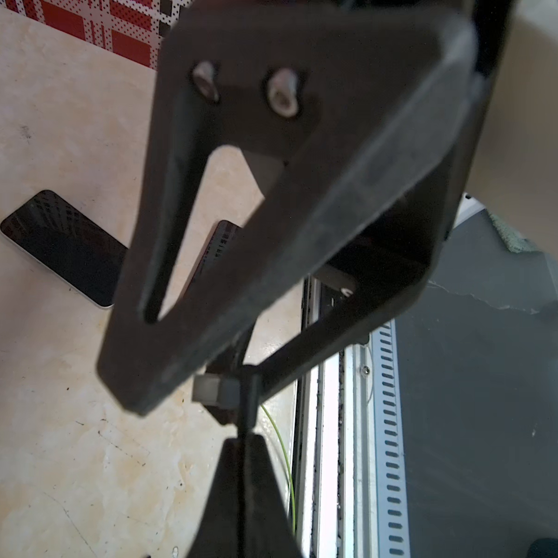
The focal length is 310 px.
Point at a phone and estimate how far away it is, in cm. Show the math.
Pixel: (49, 229)
Edges: (51, 270), (90, 219)
Apparent span = √((90 - 51)² + (270 - 219)²) = 64 px
Physical span ≈ 6.9 cm
Distance from the camera = focal length · physical span / apparent span = 310 · 6.9 / 64 = 33.4 cm
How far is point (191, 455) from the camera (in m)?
0.316
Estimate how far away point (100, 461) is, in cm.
29.2
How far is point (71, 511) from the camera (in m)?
0.272
